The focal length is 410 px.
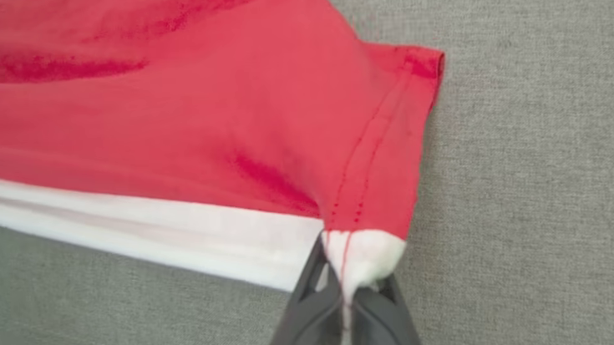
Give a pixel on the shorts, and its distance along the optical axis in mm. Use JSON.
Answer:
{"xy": [168, 88], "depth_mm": 212}

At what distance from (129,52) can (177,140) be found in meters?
0.079

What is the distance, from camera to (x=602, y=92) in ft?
0.554

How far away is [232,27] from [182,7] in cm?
3.5

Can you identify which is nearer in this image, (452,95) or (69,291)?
(452,95)

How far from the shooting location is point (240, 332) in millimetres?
185

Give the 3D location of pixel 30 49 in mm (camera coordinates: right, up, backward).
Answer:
(-149, 66, -235)

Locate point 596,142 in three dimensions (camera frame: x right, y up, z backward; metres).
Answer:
(0.123, 0.013, -0.162)

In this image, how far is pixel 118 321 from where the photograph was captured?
208 mm

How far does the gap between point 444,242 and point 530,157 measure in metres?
0.053

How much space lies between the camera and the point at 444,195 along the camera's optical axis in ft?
0.574

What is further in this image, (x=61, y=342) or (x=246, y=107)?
(x=61, y=342)

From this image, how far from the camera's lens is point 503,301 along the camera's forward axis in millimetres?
154

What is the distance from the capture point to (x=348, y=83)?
0.167 metres

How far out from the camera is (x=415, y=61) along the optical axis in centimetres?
19.3

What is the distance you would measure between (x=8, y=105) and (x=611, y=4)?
11.90 inches

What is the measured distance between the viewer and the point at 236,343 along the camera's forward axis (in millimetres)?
184
